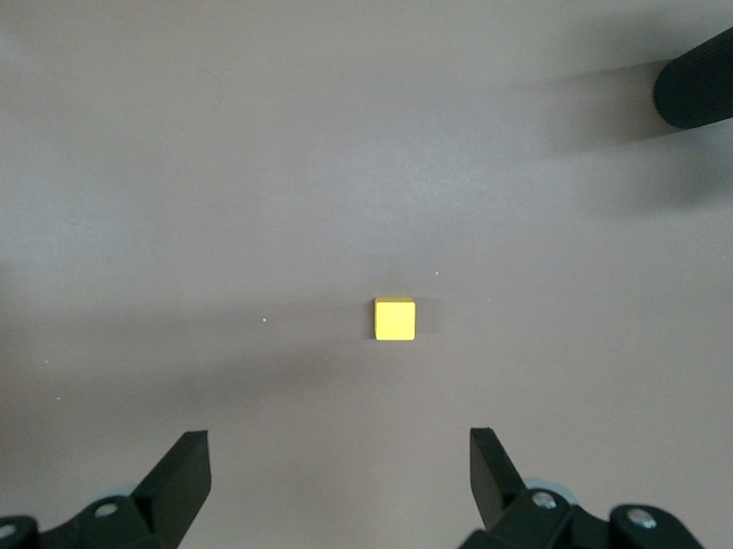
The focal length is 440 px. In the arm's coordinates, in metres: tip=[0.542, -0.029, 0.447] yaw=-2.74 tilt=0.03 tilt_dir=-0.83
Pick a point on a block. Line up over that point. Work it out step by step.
Block: at (395, 319)
Where the gripper would land: (362, 291)
Gap right in the image ~ 0.044 m
Gap up in the image ~ -0.033 m
Image right, in the arm's axes = (cos(yaw), sin(yaw)) = (cos(-2.74), sin(-2.74)) = (-0.920, -0.391)
Image up, in the arm's axes = (-sin(yaw), cos(yaw)) = (0.391, -0.920)
Move = gap right * image right + gap up * image up = 0.044 * (-0.920, -0.391) + (-0.033) * (0.391, -0.920) = (-0.053, 0.013) m
Target = tip + move = (0.542, -0.029) + (-0.053, 0.013) = (0.489, -0.016) m
Length of the move = sqrt((-0.053)**2 + 0.013**2) = 0.055 m
Already lined up (within 0.02 m)? 0.055 >= 0.02, so no
